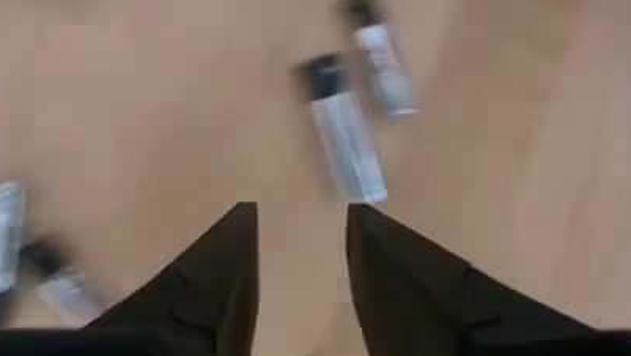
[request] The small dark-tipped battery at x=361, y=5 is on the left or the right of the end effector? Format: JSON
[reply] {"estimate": "right"}
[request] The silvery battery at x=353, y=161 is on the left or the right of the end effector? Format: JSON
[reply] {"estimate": "right"}
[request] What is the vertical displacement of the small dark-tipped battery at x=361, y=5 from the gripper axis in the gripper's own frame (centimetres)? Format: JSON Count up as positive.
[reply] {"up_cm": 3.9}
